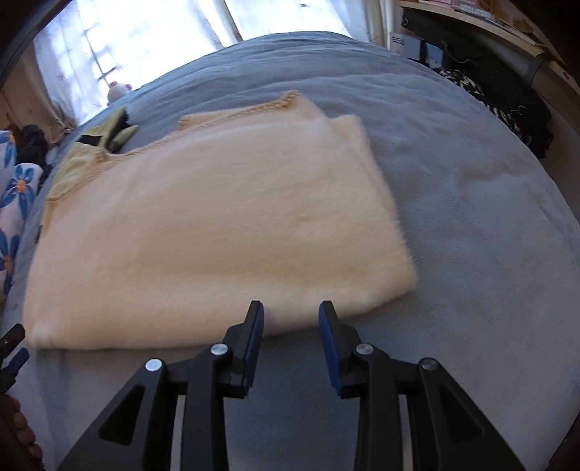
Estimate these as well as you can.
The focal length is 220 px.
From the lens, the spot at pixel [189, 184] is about eight inches away.
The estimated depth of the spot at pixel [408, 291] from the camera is six inches.
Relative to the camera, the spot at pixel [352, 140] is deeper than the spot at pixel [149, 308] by three inches.
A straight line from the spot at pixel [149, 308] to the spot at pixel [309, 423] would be five inches long.
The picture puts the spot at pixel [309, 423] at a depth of four inches.
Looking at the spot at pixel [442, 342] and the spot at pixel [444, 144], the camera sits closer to the spot at pixel [442, 342].
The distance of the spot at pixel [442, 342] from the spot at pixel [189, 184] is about ten inches.
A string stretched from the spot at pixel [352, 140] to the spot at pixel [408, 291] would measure six inches.
